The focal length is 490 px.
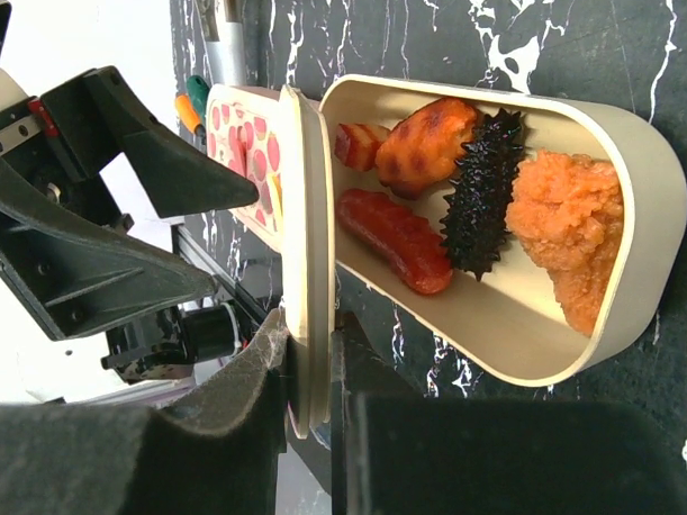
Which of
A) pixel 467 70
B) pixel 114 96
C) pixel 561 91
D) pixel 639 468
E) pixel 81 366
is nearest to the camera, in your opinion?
pixel 639 468

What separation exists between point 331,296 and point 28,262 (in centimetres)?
18.0

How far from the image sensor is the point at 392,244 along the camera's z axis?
0.253 meters

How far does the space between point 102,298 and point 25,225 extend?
0.162 ft

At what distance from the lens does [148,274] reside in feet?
0.772

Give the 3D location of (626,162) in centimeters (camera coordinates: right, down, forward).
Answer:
(7.7, -2.6, 13.3)

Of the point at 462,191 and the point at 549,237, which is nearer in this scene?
the point at 549,237

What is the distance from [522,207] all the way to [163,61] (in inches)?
27.08

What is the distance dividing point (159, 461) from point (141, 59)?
30.70 inches

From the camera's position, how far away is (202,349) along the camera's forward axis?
1.777 ft

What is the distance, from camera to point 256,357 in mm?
101

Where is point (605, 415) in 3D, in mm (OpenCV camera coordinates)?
(18, 11, 33)

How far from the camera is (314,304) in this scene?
11.1cm

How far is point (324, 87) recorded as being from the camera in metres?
0.352

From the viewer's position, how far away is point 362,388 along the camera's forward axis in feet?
0.274

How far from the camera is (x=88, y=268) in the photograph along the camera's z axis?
23.3cm

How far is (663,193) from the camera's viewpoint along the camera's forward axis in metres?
0.141

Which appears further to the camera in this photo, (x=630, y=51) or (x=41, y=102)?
(x=41, y=102)

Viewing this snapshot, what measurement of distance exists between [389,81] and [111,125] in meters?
0.183

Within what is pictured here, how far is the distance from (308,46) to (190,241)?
0.475 meters

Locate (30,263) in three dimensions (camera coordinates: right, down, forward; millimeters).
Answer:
(-145, 3, 223)

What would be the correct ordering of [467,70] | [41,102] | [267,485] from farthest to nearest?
[41,102] → [467,70] → [267,485]

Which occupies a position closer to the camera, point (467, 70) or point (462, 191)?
point (462, 191)
